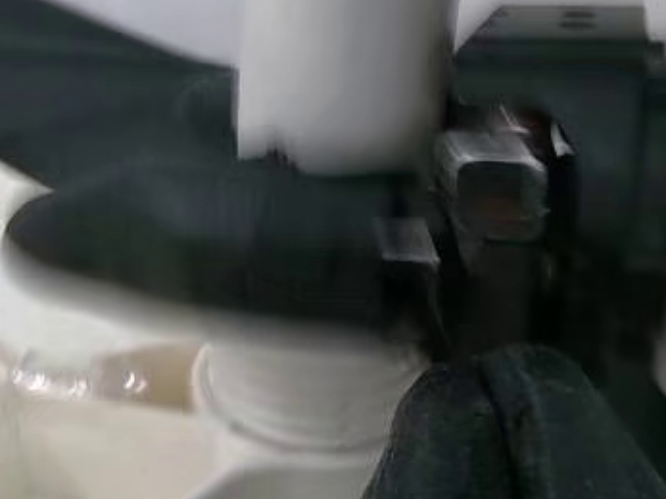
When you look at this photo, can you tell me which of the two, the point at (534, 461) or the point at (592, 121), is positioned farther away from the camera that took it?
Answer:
The point at (592, 121).
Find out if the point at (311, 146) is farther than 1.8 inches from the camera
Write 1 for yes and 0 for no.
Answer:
1
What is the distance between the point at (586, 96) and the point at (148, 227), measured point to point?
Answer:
Around 2.3 inches.
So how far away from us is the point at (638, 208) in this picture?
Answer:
Around 3.6 inches.
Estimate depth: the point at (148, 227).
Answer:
Around 4.1 inches.
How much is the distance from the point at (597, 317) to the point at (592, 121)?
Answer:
Around 1.0 inches.
